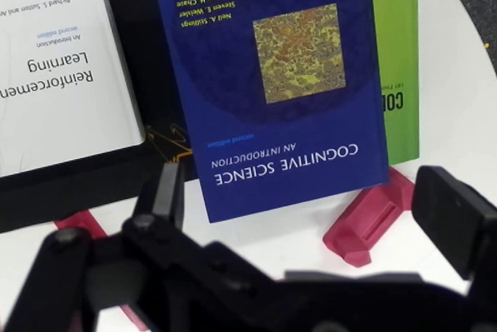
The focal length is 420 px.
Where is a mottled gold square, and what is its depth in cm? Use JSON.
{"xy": [298, 36], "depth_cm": 37.3}
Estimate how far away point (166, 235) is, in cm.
10.6
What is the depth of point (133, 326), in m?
0.57
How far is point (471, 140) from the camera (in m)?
0.56
